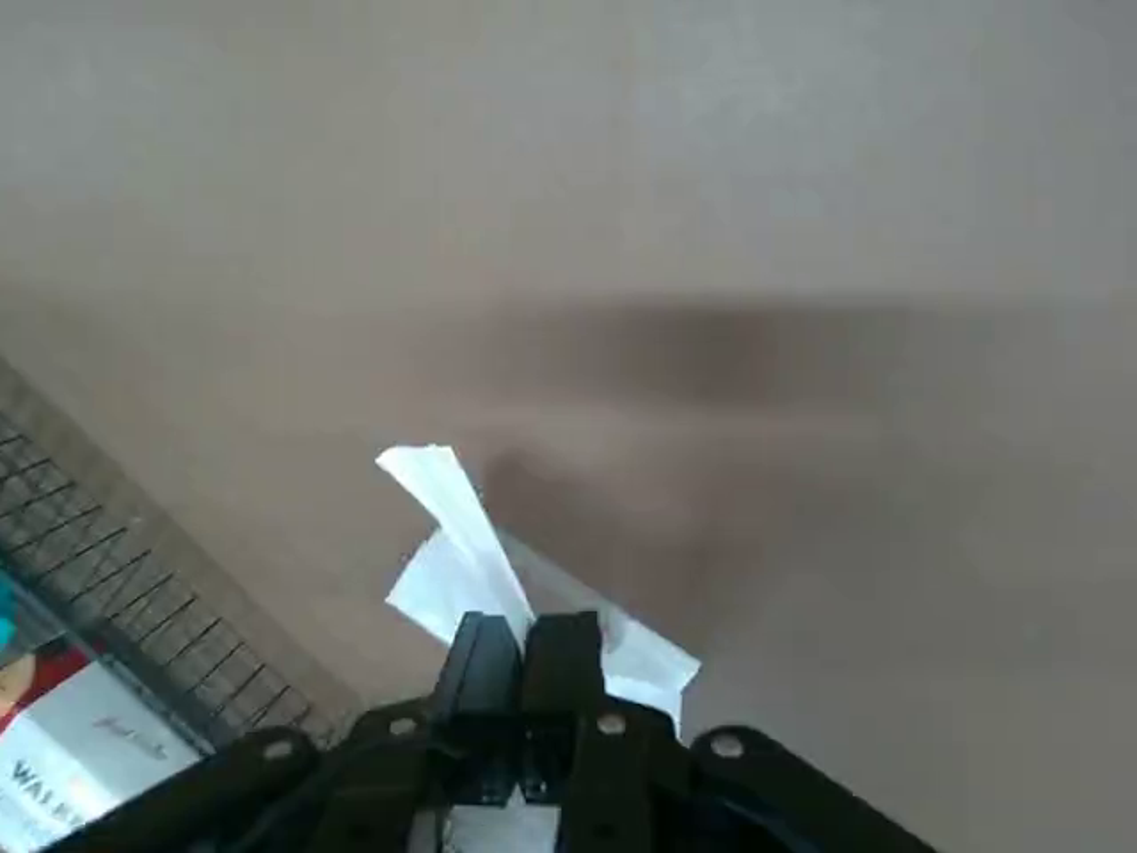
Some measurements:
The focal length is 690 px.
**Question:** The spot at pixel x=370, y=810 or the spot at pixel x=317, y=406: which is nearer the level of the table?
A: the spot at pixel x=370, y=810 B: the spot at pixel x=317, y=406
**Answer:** B

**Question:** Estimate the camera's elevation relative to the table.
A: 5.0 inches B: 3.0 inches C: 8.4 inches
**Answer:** C

